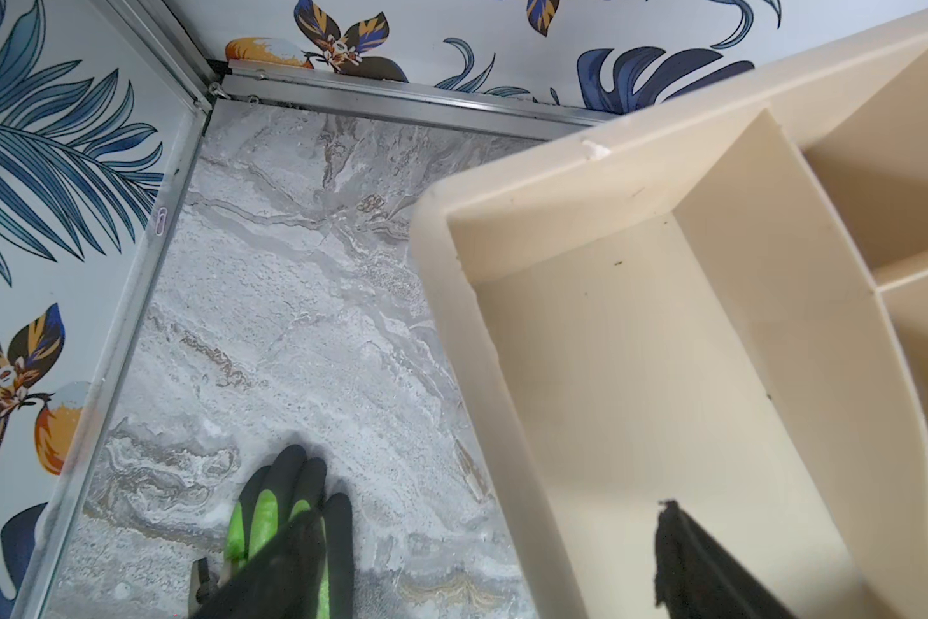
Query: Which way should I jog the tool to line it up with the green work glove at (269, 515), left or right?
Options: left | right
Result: left
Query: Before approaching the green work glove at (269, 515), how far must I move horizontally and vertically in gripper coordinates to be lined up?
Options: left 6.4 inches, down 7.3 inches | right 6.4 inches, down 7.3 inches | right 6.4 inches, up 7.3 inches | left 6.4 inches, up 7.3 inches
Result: left 6.4 inches, down 7.3 inches
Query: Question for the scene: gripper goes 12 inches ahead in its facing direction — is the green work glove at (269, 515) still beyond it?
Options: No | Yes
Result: No
